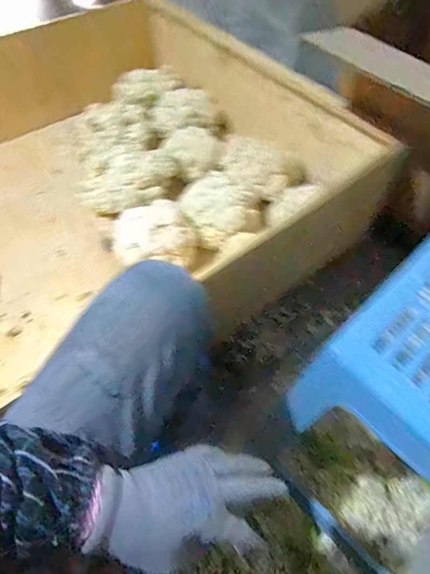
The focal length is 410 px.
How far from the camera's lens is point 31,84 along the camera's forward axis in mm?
1161

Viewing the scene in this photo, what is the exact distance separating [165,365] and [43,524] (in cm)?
16.6

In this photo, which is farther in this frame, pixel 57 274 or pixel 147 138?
pixel 147 138

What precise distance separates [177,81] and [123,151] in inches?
15.21

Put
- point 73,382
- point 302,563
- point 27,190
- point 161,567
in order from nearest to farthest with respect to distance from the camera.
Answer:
point 161,567 → point 73,382 → point 302,563 → point 27,190

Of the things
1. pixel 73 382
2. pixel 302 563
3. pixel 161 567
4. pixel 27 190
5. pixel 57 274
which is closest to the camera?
pixel 161 567

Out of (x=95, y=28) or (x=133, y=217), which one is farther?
(x=95, y=28)

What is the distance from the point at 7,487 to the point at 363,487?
0.675 metres

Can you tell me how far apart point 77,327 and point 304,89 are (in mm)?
908

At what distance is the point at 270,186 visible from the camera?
102.7 centimetres

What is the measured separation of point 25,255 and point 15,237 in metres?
0.080

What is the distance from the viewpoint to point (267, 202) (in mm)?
1045

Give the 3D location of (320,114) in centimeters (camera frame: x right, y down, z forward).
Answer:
(26.7, -43.7, 103.1)

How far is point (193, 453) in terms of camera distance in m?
0.403

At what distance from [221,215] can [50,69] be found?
0.695 m

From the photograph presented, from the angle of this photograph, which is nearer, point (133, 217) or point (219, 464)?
point (219, 464)

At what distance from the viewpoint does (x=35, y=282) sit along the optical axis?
91.1 centimetres

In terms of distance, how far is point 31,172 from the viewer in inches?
45.99

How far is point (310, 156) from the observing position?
41.52 inches

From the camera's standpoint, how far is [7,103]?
1.169m

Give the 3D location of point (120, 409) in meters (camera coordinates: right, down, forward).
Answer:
(-0.092, 0.119, 0.396)

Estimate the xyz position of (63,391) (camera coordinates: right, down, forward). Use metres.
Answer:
(-0.146, 0.100, 0.391)

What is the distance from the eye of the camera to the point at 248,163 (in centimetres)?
105.2
